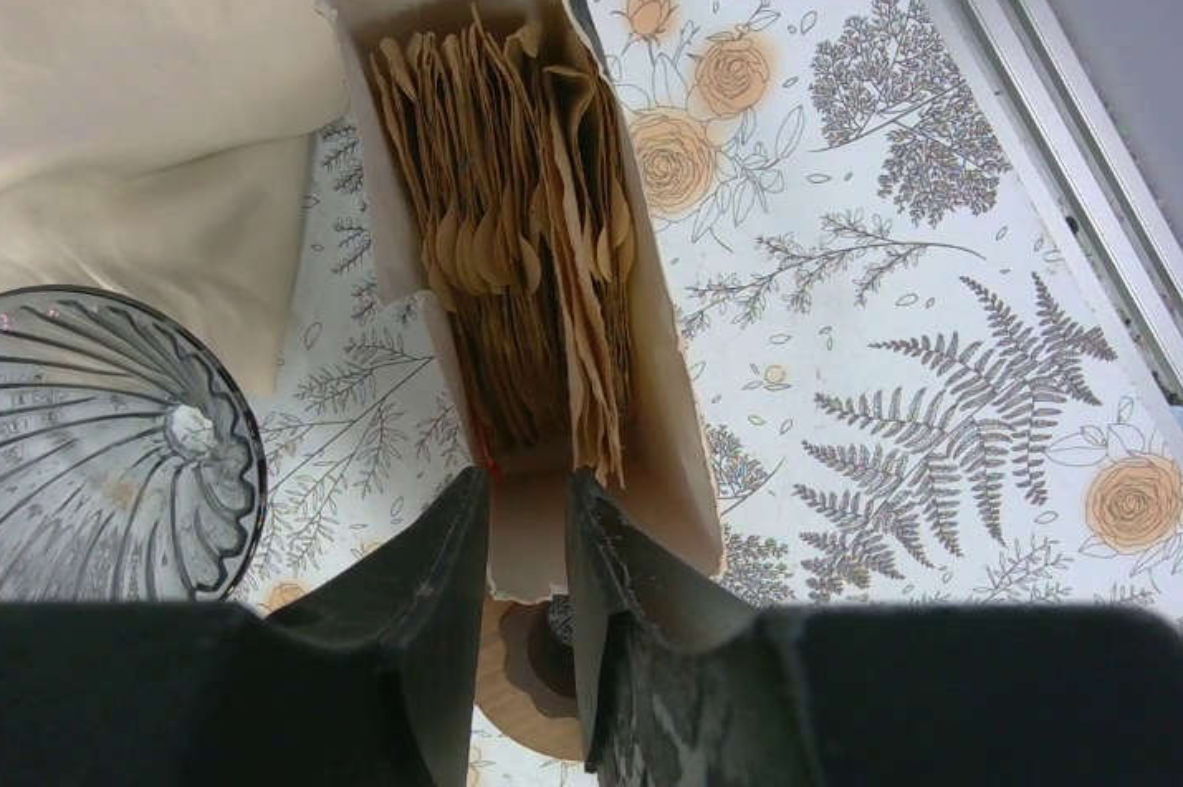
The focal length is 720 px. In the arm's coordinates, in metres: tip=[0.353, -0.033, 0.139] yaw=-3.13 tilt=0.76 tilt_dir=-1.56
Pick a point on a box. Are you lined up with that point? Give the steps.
Box: pixel (665, 496)
Where the gripper would land, going straight down: (527, 455)
Offset right in the image ≈ 0.033 m
Offset up in the image ≈ -0.008 m
Image right, in the arm's axes = (cos(yaw), sin(yaw)) = (cos(-3.13), sin(-3.13)) = (-1.000, -0.012)
Image up, in the arm's axes = (-sin(yaw), cos(yaw)) = (0.012, -1.000)
Move = offset right × image right + offset up × image up = 0.033 × (-1.000, -0.012) + (-0.008) × (0.012, -1.000) = (-0.033, 0.008) m
New position = tip + move = (0.353, -0.033) + (-0.033, 0.008) = (0.320, -0.025) m
Length of the move = √((-0.033)² + 0.008²) = 0.034 m
Lined up (within 0.02 m)? 0.034 ≥ 0.02, so no
